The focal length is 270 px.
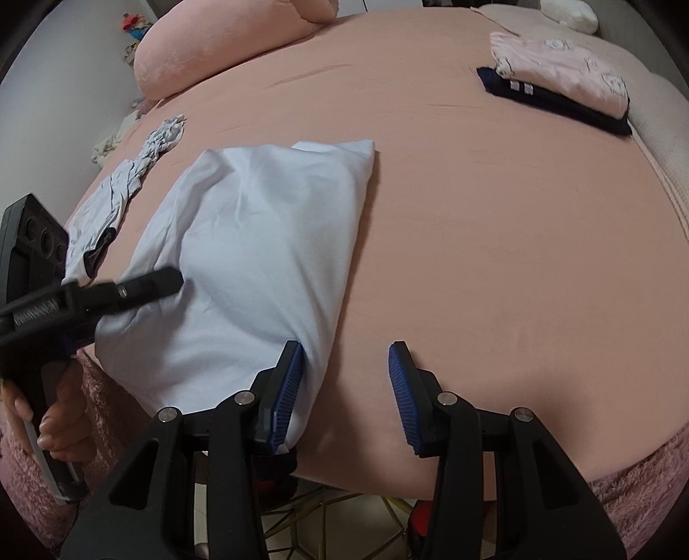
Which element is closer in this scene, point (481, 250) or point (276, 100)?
point (481, 250)

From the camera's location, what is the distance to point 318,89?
11.61 inches

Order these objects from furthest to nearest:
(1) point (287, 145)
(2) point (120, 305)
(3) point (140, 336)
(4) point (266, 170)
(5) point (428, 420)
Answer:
(1) point (287, 145) > (4) point (266, 170) > (3) point (140, 336) > (2) point (120, 305) > (5) point (428, 420)

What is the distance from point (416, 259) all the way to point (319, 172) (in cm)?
8.2

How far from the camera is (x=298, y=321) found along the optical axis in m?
0.123

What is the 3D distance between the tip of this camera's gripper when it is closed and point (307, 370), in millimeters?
22

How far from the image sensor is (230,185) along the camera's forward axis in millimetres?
170

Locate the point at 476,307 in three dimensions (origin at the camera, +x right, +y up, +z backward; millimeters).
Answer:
(70, -14, -126)

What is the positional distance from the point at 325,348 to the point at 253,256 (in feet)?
0.201

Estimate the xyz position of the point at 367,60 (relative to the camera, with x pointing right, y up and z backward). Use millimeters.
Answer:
(42, 364, -322)

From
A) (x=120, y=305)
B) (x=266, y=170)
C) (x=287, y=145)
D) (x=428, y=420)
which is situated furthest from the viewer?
(x=287, y=145)

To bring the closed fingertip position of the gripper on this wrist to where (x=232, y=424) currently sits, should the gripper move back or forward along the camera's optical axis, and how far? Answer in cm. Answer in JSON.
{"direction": "back", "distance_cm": 7.0}

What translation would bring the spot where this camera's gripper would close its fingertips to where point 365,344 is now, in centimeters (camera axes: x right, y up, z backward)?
(1.1, 0.4, -0.5)

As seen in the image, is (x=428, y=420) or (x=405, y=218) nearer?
(x=428, y=420)

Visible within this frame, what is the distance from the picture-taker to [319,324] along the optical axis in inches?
4.94

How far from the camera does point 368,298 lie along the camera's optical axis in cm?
14.5

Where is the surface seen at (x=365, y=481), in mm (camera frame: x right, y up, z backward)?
(11, -98, -101)

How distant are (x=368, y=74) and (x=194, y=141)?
0.291 m

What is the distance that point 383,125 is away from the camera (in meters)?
0.215

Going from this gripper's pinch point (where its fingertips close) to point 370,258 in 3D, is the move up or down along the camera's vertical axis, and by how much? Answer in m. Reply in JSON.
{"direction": "up", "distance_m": 0.050}

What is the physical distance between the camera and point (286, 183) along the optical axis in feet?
0.513

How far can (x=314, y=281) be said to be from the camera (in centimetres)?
13.2

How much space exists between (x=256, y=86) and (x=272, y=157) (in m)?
0.377

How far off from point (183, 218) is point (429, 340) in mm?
178

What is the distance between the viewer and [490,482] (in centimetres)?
8.3

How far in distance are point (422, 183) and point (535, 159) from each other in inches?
4.21

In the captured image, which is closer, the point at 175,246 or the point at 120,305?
the point at 120,305
